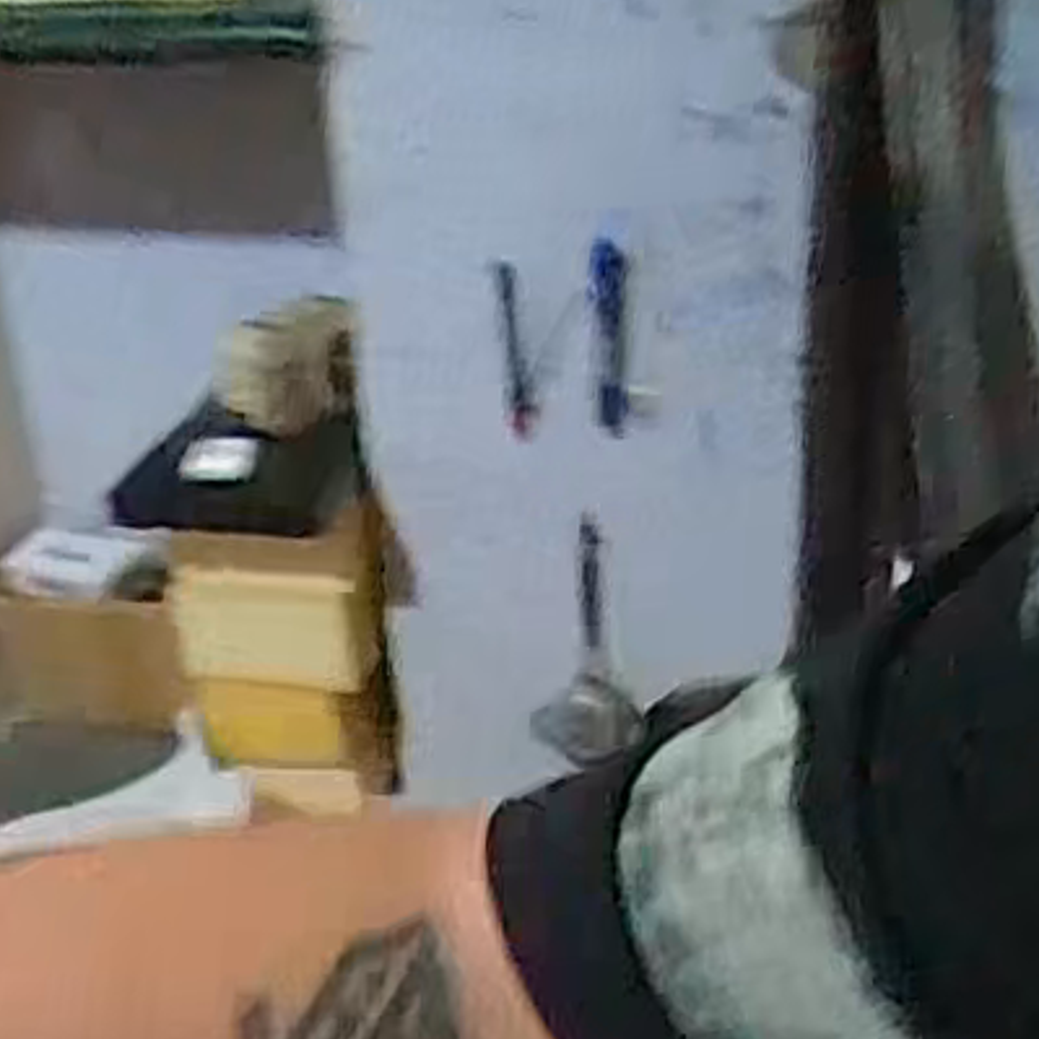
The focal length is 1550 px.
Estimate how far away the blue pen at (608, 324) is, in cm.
112.8
